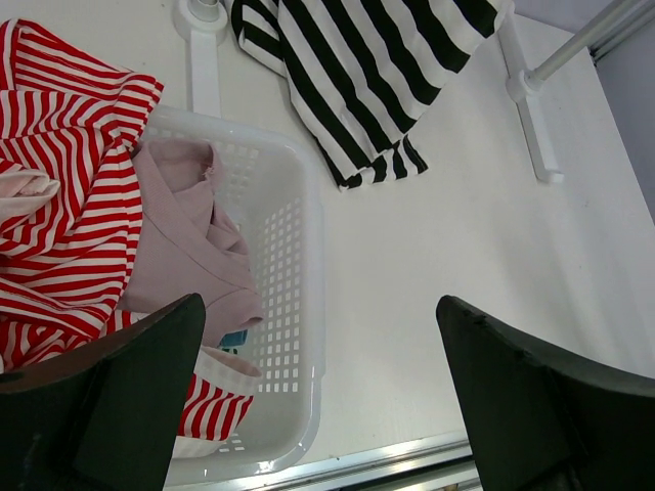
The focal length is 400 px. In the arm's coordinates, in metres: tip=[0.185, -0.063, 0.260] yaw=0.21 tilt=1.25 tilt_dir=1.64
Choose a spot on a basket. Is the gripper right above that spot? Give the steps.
Basket: pixel (267, 194)
Going straight down, the gripper lands at: (222, 358)
Gap right in the picture ~ 0.020 m
Gap up in the picture ~ 0.147 m
Picture right, in the arm's axes = (cos(yaw), sin(yaw)) = (cos(0.21), sin(0.21)) = (0.978, 0.208)
Picture up, in the arm's axes = (-sin(yaw), cos(yaw)) = (-0.208, 0.978)
Move = gap right * picture right + gap up * picture up = 0.020 * (0.978, 0.208) + 0.147 * (-0.208, 0.978) = (-0.011, 0.148) m
New position = tip + move = (0.185, -0.063) + (-0.011, 0.148) = (0.174, 0.085) m
Length of the move = sqrt((-0.011)**2 + 0.148**2) = 0.148 m
Lined up (within 0.02 m)? 0.148 >= 0.02, so no
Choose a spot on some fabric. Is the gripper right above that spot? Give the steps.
Fabric: pixel (364, 63)
Going straight down, the gripper lands at: (222, 358)
Gap right in the picture ~ 0.105 m
Gap up in the picture ~ 0.302 m
Picture right, in the arm's axes = (cos(yaw), sin(yaw)) = (cos(0.21), sin(0.21)) = (0.978, 0.208)
Picture up, in the arm's axes = (-sin(yaw), cos(yaw)) = (-0.208, 0.978)
Move = gap right * picture right + gap up * picture up = 0.105 * (0.978, 0.208) + 0.302 * (-0.208, 0.978) = (0.040, 0.317) m
New position = tip + move = (0.185, -0.063) + (0.040, 0.317) = (0.225, 0.254) m
Length of the move = sqrt(0.040**2 + 0.317**2) = 0.320 m
Lined up (within 0.02 m)? 0.320 >= 0.02, so no
